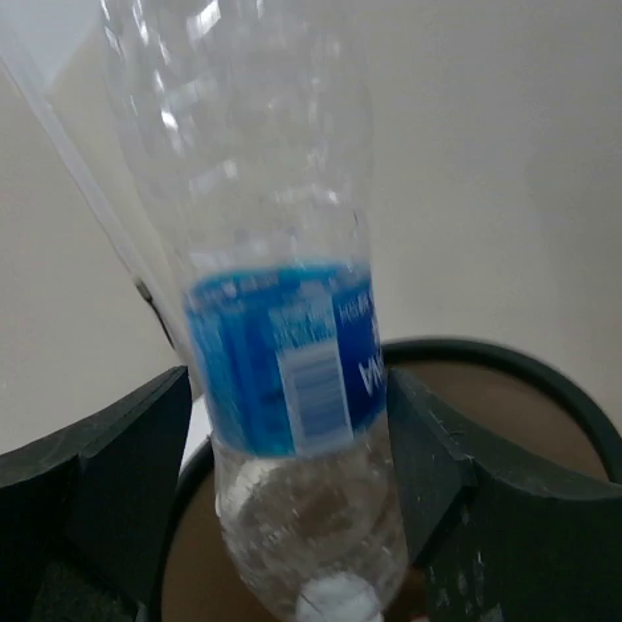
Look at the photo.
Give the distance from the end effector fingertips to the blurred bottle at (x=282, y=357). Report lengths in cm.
approx 2.5 centimetres
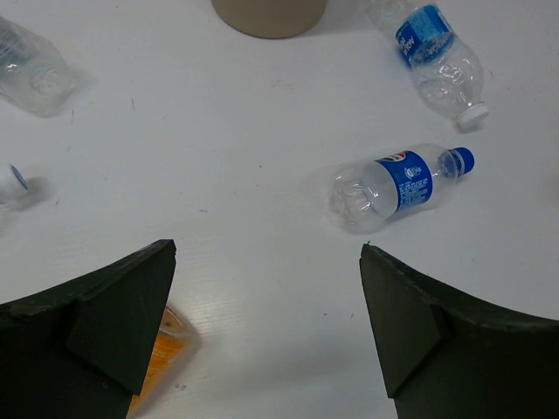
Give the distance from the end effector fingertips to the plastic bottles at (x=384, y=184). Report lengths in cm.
approx 20.4 centimetres
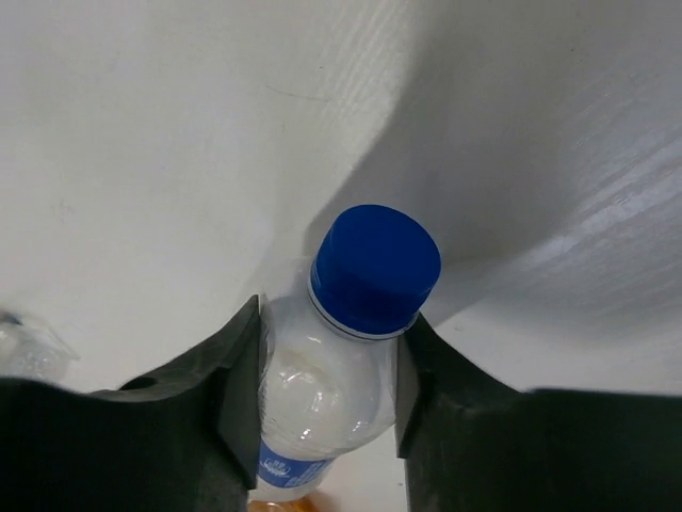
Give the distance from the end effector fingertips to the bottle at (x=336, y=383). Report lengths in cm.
approx 3.5 centimetres
